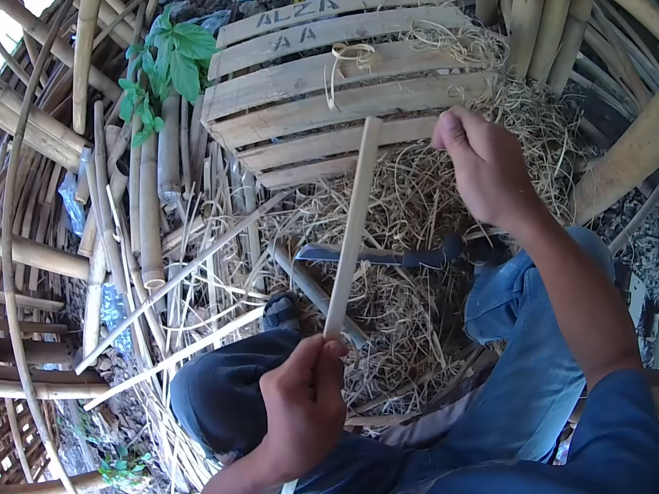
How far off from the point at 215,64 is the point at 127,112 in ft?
2.179

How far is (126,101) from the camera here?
0.877m

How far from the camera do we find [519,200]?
207 mm

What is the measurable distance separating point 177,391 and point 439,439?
0.433 m

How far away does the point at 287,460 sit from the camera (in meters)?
0.206

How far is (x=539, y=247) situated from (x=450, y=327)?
0.537 meters

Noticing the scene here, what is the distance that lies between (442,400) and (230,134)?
67.9 cm

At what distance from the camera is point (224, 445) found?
10.88 inches

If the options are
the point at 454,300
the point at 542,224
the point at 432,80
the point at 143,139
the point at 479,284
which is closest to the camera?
the point at 542,224

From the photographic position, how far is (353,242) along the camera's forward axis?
236mm

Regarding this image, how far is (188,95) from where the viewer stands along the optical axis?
0.913 meters

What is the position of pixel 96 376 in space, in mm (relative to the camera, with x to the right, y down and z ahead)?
(-1002, 580, 920)

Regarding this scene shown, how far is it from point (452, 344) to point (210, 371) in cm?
59.0

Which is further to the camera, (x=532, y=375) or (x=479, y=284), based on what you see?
(x=479, y=284)

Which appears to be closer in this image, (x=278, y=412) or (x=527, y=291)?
(x=278, y=412)

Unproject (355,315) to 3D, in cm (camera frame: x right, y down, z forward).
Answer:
(6.6, 16.9, 72.7)

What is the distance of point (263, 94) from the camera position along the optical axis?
502mm

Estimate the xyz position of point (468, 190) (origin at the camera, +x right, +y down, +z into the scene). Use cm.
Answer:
(11.1, -4.4, 21.7)

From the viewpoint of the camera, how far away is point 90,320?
919 mm

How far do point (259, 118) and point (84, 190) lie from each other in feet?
3.171

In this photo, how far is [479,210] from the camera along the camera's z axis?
0.222m

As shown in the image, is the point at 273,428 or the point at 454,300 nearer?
the point at 273,428

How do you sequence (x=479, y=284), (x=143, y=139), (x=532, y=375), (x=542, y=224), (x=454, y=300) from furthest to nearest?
(x=143, y=139), (x=454, y=300), (x=479, y=284), (x=532, y=375), (x=542, y=224)
